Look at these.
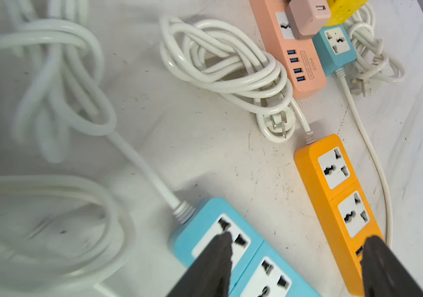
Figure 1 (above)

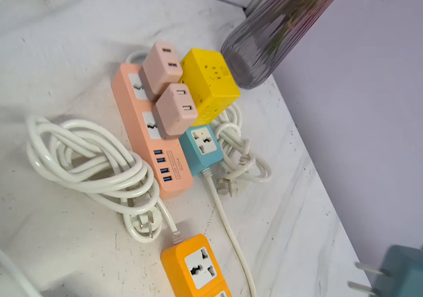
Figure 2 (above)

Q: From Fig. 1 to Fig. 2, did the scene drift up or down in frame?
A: down
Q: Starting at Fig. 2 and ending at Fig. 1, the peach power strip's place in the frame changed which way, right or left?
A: right
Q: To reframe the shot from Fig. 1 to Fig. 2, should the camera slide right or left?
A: right
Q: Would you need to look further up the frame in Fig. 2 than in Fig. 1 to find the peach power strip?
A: no
